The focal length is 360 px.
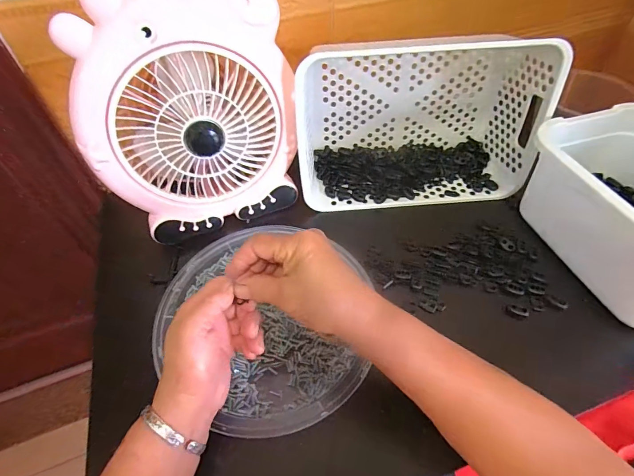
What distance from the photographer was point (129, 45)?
321 millimetres

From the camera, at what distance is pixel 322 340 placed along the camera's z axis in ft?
1.233

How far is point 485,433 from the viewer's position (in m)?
0.248

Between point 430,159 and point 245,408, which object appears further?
point 430,159

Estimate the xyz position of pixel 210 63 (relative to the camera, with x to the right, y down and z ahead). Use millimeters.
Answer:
(-108, -177, 363)

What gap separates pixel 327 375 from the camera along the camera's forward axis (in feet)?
1.158

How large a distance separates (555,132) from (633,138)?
118 millimetres

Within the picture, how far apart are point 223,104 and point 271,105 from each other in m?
0.057

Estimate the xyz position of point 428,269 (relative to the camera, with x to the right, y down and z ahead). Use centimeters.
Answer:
(13.4, 3.8, 42.9)

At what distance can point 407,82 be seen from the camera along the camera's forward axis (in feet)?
1.647

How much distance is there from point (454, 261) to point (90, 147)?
42.3cm

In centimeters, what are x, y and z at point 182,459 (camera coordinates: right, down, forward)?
(-10.1, 16.7, 26.9)

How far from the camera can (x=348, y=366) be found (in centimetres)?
35.2

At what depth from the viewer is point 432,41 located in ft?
1.482

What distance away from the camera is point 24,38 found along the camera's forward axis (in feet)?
1.184

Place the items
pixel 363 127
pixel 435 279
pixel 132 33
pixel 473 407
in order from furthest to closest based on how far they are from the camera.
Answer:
1. pixel 363 127
2. pixel 435 279
3. pixel 132 33
4. pixel 473 407

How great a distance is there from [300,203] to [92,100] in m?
0.266

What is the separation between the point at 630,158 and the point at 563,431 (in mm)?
397

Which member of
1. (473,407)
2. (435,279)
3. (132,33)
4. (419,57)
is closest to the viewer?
(473,407)

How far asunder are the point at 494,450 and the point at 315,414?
148 mm

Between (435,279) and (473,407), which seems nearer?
(473,407)

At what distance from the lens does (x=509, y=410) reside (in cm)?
24.7

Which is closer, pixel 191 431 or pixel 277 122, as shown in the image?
pixel 191 431
